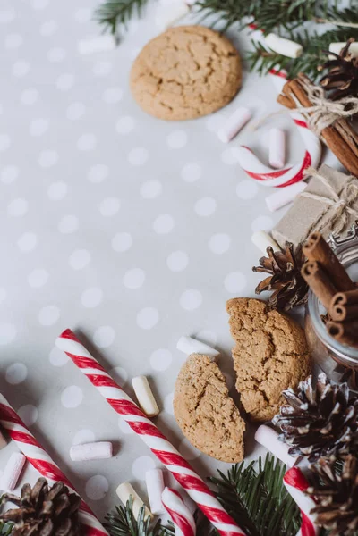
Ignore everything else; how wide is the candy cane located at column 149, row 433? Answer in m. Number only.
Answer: 0.009
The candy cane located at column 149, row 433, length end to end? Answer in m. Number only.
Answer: 0.136
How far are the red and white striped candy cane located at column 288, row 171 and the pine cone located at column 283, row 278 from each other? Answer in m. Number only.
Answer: 0.081
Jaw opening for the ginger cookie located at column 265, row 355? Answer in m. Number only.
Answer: 0.037
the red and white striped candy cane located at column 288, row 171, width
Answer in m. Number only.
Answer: 0.050
